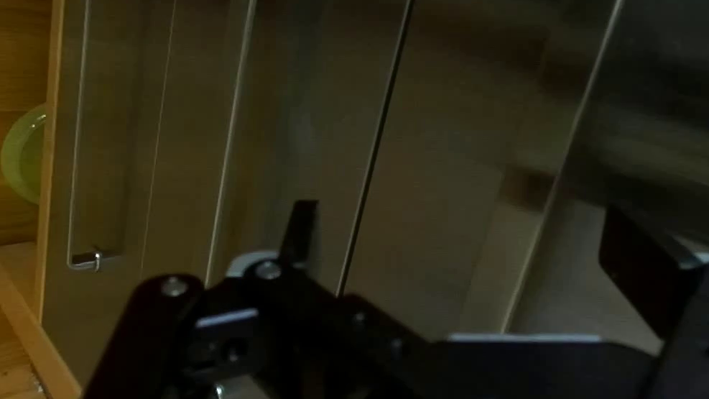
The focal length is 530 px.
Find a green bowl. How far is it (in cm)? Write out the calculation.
Location: (24, 154)
Endpoints: (18, 195), (24, 114)
Span in pixels = √((24 − 18)² + (195 − 114)²) = 81 px
Physical span ≈ 12.5 cm
Distance = focal length × physical span / span in pixels = 530 × 12.5 / 81 = 81.8 cm
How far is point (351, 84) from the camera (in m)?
0.279
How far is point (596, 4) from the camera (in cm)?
17.6
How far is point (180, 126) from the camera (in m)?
0.405
